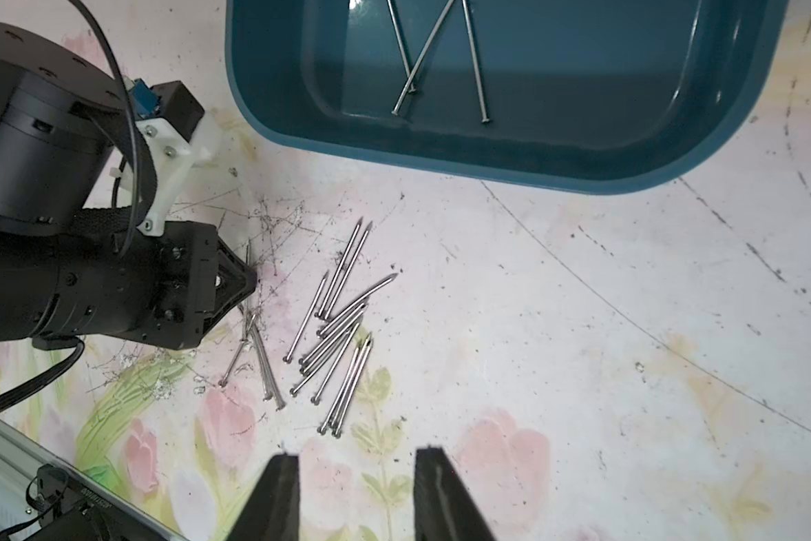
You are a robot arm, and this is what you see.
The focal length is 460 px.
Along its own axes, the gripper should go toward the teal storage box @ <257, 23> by 0.06 metres left and 0.06 metres up.
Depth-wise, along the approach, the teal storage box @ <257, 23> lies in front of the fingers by 0.23 metres.
